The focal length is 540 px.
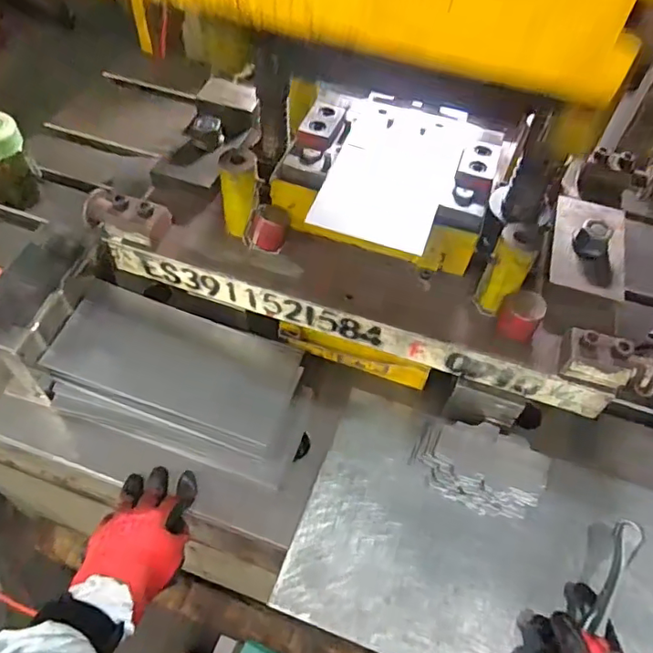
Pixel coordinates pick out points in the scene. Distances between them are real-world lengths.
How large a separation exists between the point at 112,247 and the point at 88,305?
74 millimetres

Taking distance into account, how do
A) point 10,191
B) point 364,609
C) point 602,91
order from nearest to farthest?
1. point 602,91
2. point 364,609
3. point 10,191

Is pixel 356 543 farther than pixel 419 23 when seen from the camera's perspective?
Yes

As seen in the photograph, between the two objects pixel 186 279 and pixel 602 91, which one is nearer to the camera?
pixel 602 91

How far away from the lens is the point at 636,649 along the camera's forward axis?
1.741ft

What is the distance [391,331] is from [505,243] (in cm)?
14.7

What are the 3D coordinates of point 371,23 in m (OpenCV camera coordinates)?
(0.018, -0.122, 0.218)

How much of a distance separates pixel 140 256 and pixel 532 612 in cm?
56.1

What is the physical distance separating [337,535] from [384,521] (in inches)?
2.07

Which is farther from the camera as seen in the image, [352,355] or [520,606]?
[352,355]

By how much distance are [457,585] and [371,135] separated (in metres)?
0.496

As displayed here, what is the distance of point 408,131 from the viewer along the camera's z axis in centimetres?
62.9

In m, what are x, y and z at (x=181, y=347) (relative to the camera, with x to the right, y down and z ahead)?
(-0.174, 0.026, 0.651)

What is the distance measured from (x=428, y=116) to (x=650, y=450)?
48.5 cm

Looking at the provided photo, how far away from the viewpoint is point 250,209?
1.947 feet

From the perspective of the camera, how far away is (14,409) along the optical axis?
64.0cm

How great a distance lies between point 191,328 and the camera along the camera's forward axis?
66.4cm

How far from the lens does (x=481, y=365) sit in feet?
1.872

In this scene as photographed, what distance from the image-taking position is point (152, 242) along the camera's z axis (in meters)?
0.621

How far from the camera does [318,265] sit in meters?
0.614

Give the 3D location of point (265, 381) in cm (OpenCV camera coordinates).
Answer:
(-7.2, 6.6, 64.6)

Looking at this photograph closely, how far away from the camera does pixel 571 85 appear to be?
20.9 cm

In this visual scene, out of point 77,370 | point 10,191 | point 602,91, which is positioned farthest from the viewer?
point 10,191
